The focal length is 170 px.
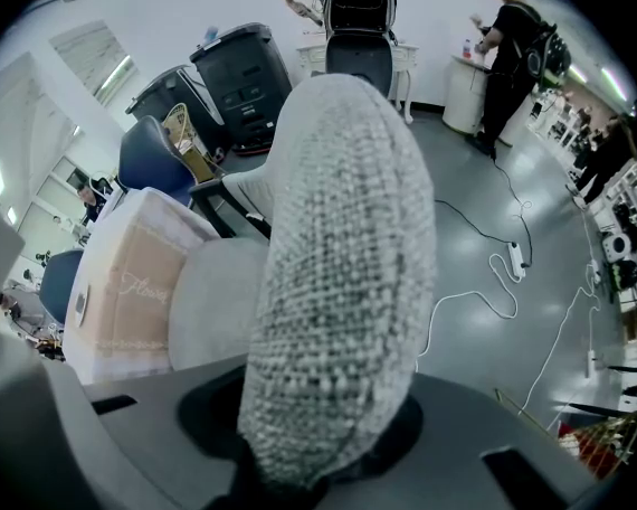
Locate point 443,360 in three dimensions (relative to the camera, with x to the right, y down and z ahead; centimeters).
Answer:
(57.9, 46.0, 59.3)

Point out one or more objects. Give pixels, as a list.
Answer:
- cloth (134,284)

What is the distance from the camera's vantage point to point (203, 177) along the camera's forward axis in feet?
4.242

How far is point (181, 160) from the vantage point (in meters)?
0.558

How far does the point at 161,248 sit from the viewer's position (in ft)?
1.283

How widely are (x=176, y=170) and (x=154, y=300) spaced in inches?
23.48

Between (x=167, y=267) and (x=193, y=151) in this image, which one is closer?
(x=167, y=267)

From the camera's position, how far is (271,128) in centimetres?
122.4

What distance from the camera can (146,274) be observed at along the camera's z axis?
13.12 inches

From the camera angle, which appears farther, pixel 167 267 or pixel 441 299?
pixel 441 299

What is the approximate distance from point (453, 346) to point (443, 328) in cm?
10.0

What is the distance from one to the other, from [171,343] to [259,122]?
1.592 meters

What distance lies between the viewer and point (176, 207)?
0.440 metres

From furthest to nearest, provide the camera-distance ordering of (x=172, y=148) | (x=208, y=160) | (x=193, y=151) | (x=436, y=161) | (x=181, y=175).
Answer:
(x=208, y=160)
(x=436, y=161)
(x=193, y=151)
(x=181, y=175)
(x=172, y=148)

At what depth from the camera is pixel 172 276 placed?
1.390ft

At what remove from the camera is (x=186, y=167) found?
0.600 metres

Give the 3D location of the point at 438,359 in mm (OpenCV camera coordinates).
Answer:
(555, 454, 599)

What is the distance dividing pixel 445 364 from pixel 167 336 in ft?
3.593
